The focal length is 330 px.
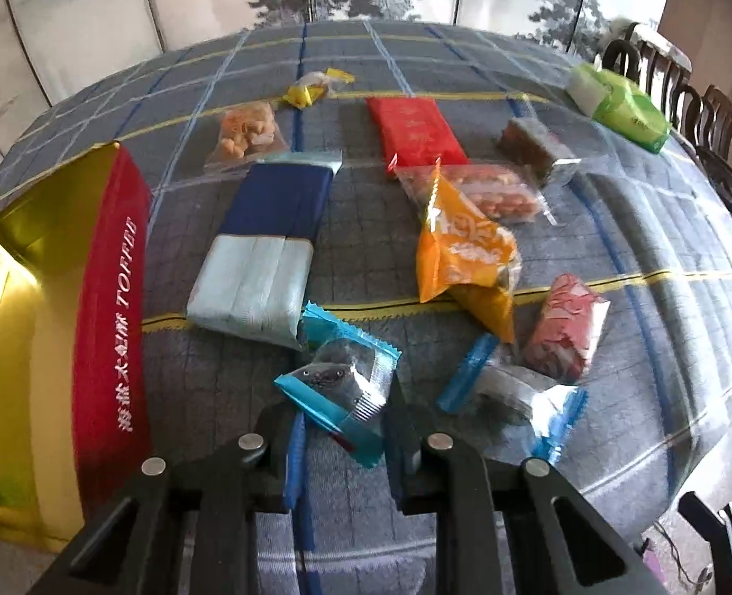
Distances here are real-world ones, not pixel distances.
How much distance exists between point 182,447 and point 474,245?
162 millimetres

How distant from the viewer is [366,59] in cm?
31.3

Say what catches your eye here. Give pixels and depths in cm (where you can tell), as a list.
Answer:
- pink wrapped snack [568, 332]: 12.7 cm
- red packet [417, 131]: 20.9 cm
- blue-edged clear candy packet [343, 388]
- orange bag [465, 255]: 14.0 cm
- green tissue pack [623, 105]

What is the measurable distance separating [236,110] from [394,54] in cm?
24.2

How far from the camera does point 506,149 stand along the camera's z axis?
0.741 feet

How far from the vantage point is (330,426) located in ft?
0.30

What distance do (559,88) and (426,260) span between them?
429 millimetres

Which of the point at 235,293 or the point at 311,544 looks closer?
the point at 311,544

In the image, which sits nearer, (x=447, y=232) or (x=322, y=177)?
(x=447, y=232)

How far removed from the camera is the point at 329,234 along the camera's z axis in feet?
0.58

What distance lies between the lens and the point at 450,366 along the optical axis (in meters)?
0.14

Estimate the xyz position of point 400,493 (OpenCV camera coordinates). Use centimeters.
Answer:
(0.9, 4.7, 6.9)

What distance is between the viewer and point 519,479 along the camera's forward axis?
2.66 inches

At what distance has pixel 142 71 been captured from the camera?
1.162 feet

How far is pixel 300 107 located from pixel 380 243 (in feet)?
0.53

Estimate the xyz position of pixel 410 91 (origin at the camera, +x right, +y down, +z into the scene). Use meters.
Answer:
(0.046, -0.200, 0.269)

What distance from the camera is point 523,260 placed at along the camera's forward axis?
175 mm

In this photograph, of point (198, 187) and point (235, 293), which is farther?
point (198, 187)
